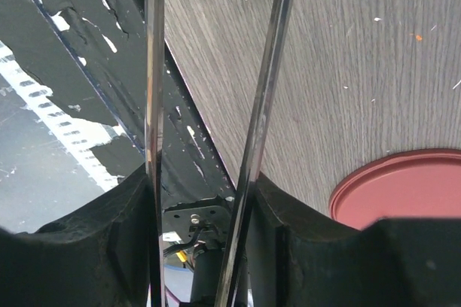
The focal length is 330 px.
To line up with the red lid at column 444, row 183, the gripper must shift right.
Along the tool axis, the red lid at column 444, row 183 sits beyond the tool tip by 0.053 m.
